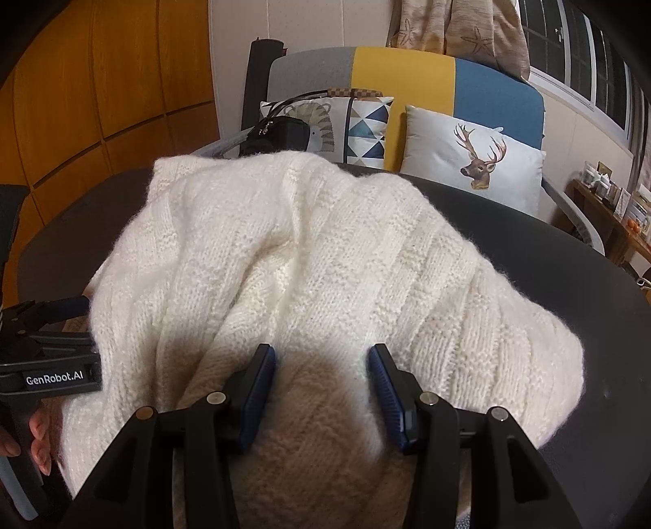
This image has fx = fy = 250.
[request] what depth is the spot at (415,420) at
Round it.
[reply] 7 centimetres
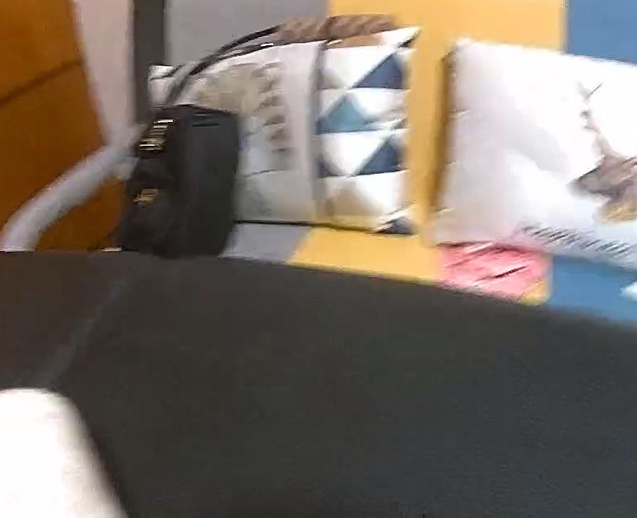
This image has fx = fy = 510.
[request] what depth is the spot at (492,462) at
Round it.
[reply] 23 centimetres
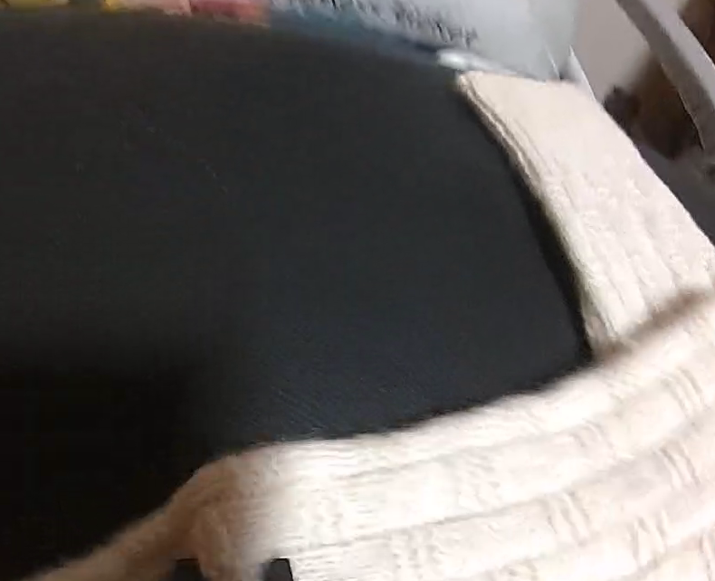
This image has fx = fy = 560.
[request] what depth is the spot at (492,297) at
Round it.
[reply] 18 centimetres
